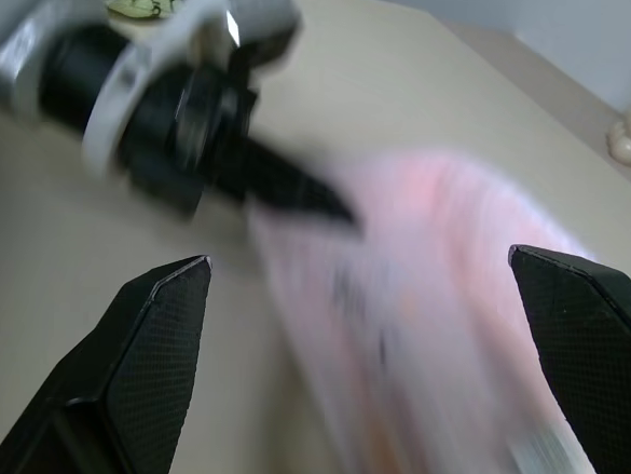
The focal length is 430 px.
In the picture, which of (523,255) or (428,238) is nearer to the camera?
(523,255)

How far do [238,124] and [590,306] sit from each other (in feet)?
0.431

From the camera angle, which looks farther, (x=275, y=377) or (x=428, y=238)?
(x=428, y=238)

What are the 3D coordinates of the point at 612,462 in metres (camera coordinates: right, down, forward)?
(0.048, 0.037, 0.067)

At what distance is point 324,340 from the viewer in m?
0.176

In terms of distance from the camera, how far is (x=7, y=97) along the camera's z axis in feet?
0.484

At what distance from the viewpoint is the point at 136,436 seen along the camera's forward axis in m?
0.064

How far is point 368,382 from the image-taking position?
0.540 feet

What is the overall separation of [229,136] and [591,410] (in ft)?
0.455

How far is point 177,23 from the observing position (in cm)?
14.7

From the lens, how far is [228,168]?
164mm

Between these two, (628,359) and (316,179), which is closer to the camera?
(628,359)

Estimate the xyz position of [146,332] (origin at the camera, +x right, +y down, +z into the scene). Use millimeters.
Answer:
(-27, 15, 68)

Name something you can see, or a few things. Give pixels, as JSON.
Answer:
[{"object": "towel", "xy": [411, 339]}]

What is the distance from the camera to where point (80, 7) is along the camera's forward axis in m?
0.151

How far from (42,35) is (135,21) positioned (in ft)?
0.765

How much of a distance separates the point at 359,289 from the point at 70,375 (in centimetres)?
14.8

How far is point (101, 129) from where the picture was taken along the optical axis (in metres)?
0.146
